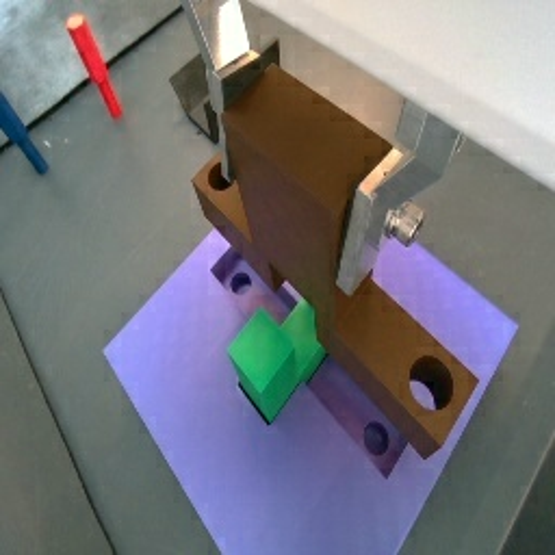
Operator: which one is more distant point x=66, y=313 or point x=183, y=384
Tell me briefly.
Robot: Point x=66, y=313 is further away.
Operator: Where in the image do you see the board, and how far from the camera (in cm)?
Robot: x=174, y=380, 26.2 cm
